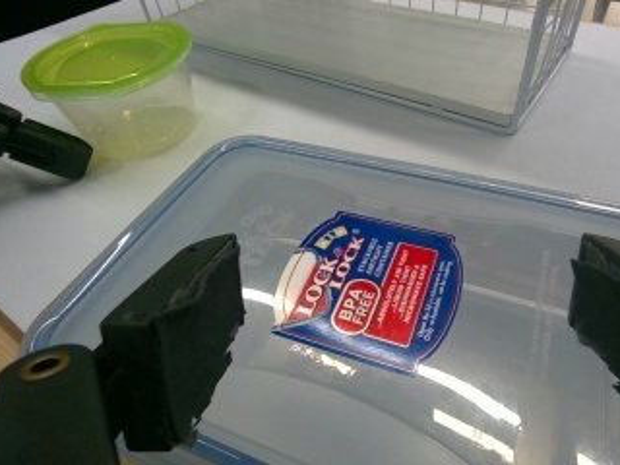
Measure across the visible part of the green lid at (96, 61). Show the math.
True size ≈ 9.9 cm
Edges: (25, 68), (187, 53)
Size in pixels = √((187 − 25)² + (68 − 53)²) = 163 px
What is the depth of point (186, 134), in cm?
31.6
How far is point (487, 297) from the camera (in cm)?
20.9
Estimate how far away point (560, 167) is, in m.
0.271
